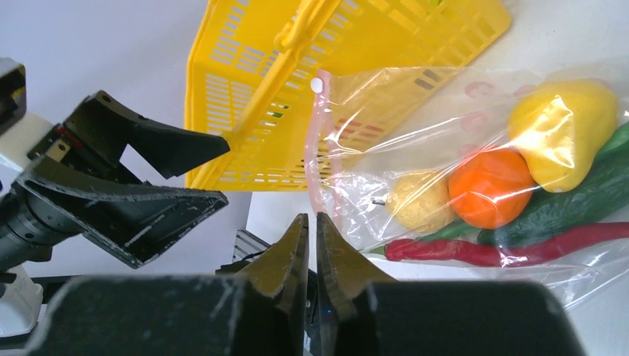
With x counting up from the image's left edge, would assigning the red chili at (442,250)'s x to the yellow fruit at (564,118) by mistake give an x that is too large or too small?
too small
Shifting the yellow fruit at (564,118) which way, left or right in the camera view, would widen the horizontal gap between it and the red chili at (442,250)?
right
